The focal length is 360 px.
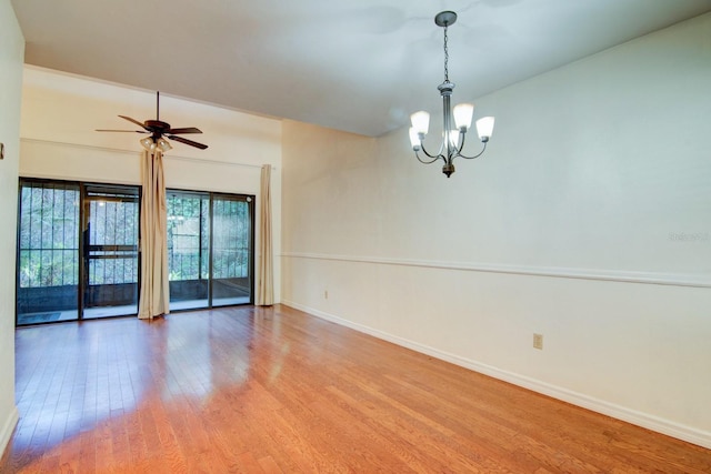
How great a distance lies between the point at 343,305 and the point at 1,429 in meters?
3.61

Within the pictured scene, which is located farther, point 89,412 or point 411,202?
point 411,202

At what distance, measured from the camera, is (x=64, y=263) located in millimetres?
5207

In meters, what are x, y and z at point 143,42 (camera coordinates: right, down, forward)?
(-1.40, -1.29, 2.37)

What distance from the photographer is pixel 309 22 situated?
84.9 inches

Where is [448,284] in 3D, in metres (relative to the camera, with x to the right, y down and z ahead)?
(0.94, 0.48, 3.60)

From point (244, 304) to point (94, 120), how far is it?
12.3ft

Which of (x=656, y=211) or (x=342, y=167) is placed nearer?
(x=656, y=211)

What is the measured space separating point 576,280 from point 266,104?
10.1 ft

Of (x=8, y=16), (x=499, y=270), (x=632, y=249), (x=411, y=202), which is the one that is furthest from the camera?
(x=411, y=202)

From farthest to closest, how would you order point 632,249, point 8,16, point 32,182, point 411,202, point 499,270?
point 32,182 > point 411,202 > point 499,270 > point 632,249 > point 8,16

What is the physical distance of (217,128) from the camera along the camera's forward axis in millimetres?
6262

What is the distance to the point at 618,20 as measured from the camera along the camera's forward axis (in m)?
2.17

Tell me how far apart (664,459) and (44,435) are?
145 inches

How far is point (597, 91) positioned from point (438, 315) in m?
2.36

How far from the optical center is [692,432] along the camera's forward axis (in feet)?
7.07

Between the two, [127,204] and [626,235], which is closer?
[626,235]

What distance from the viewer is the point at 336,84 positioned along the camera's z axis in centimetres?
300

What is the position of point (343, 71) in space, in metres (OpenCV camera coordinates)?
(-0.09, -1.28, 2.76)

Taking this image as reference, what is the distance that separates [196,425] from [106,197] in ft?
15.0

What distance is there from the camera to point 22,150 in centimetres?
485

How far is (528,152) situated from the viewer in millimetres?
2971

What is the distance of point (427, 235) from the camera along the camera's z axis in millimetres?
3822
